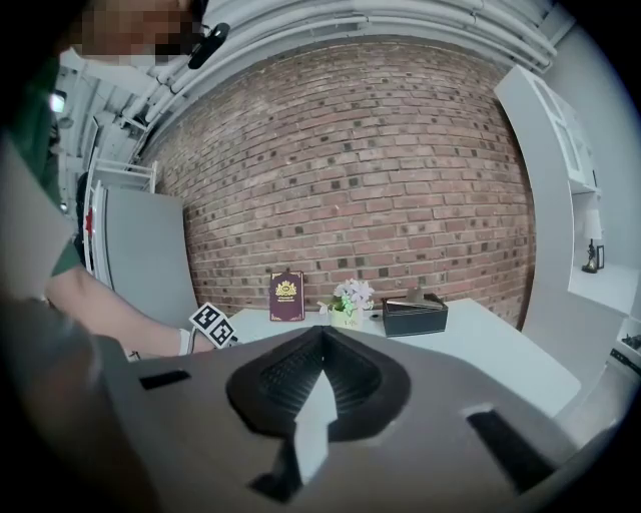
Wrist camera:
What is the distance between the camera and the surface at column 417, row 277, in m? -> Approx. 0.608 m.
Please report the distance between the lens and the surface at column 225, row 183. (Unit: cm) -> Approx. 75.3 cm.
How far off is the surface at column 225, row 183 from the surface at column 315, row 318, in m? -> Approx. 0.882 m.
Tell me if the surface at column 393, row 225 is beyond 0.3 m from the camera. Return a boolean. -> True
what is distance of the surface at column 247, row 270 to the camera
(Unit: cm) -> Approx. 77.8 cm.
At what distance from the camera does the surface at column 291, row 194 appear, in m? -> Approx. 0.682 m.
